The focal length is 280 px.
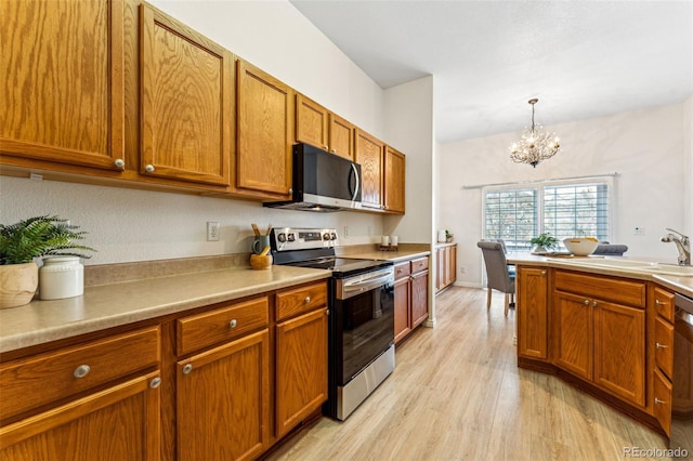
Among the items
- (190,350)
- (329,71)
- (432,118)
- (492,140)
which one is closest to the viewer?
(190,350)

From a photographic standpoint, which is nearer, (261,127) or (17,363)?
(17,363)

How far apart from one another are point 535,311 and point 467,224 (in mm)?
3637

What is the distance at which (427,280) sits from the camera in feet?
10.9

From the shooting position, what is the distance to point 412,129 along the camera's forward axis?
351 cm

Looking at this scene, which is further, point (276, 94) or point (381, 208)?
point (381, 208)

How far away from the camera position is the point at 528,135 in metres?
4.04

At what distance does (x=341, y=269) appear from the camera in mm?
1721

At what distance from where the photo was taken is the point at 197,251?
1.70 metres

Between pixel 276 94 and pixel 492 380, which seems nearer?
pixel 276 94

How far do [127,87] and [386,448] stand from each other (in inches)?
82.5

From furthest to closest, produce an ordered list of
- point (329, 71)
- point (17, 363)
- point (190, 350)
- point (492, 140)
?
1. point (492, 140)
2. point (329, 71)
3. point (190, 350)
4. point (17, 363)

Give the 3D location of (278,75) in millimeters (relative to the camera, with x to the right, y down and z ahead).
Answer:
(-535, -1229, 2242)

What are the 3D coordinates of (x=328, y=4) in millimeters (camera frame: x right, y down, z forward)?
(-148, -1871, 2350)

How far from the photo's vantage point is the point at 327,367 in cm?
171

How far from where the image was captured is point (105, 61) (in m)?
1.10

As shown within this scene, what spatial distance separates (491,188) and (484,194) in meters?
0.15

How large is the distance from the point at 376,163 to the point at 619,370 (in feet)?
7.93

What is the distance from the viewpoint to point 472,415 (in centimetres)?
177

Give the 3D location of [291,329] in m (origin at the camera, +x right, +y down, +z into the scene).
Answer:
(-0.28, 0.51, 1.46)

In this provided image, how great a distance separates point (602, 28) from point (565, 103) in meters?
1.72

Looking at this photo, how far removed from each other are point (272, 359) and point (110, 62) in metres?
1.43

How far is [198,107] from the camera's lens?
1.41 metres
